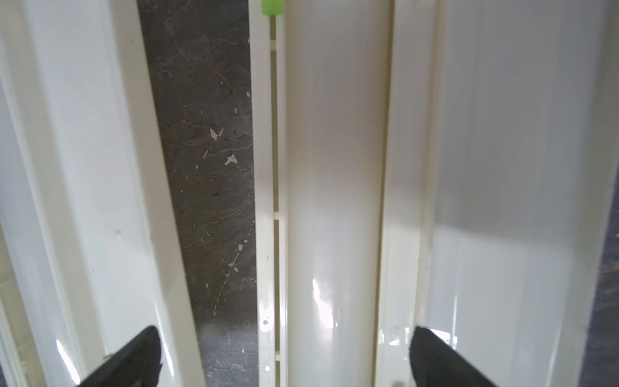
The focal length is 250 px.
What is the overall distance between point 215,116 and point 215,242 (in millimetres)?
101

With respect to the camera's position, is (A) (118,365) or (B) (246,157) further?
(B) (246,157)

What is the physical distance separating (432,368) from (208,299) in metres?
0.201

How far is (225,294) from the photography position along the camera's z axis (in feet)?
0.752

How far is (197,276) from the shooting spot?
0.227m

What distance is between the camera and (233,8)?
0.192m

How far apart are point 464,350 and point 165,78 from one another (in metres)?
0.307

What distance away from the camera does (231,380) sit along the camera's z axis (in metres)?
0.243

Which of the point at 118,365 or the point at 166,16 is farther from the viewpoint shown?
the point at 166,16

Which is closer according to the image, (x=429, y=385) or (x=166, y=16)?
(x=429, y=385)

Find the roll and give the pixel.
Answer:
[333,163]

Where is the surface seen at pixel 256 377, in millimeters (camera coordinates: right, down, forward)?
(-52, 164, 242)

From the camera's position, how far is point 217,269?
0.225m

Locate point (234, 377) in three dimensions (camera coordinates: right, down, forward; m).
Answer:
(-0.073, 0.166, 0.243)

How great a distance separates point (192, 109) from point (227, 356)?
0.700ft

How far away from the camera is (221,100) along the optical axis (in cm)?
20.3

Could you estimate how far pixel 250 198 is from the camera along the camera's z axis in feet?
0.704

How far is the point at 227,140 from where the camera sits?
0.680 ft
